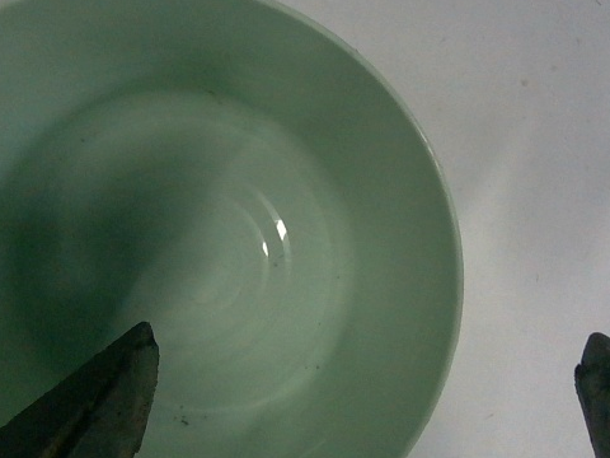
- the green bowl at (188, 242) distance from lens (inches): 5.6
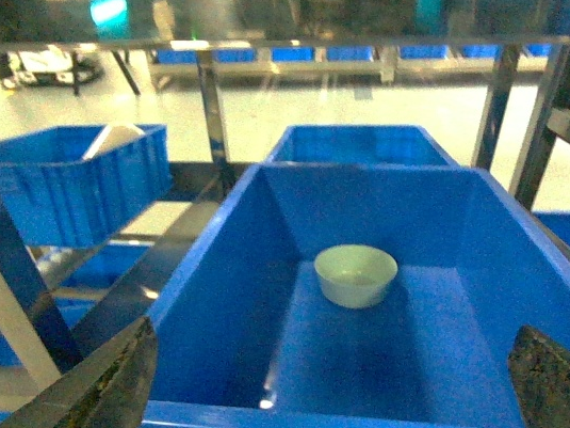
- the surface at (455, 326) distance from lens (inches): 22.2
